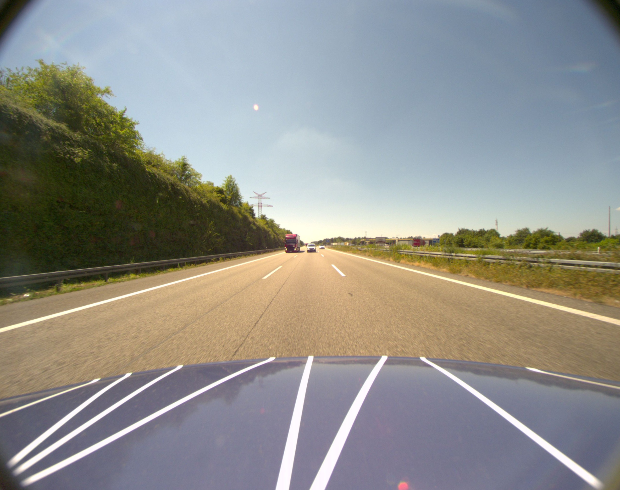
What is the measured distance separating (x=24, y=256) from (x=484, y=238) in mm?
81922

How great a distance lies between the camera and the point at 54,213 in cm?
1110

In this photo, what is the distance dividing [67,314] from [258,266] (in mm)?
11950

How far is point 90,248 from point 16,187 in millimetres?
3814

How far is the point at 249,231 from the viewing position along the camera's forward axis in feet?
146

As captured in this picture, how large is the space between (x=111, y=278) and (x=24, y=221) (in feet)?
13.6

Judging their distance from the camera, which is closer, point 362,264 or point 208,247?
point 362,264

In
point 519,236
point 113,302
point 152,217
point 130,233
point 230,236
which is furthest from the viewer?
point 519,236

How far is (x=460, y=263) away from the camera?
11587 mm

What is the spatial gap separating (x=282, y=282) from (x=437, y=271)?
8130 millimetres

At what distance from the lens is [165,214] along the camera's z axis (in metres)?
19.9

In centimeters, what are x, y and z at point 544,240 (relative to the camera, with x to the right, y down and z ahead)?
(4569, -142, 4263)

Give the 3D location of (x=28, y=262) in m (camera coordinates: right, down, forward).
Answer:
(-12.36, 0.68, 9.53)

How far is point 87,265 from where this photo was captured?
11467 mm

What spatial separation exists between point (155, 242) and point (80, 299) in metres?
10.9

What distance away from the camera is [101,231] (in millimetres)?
13649

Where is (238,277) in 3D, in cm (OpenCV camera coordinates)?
(-386, 160, 1150)

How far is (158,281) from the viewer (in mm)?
11235

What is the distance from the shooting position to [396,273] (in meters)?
11.2

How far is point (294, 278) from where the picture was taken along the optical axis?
10.8 metres

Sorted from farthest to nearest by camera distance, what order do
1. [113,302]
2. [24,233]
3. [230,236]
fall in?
[230,236] → [24,233] → [113,302]

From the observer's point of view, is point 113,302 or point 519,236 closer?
point 113,302

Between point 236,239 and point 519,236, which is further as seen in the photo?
point 519,236
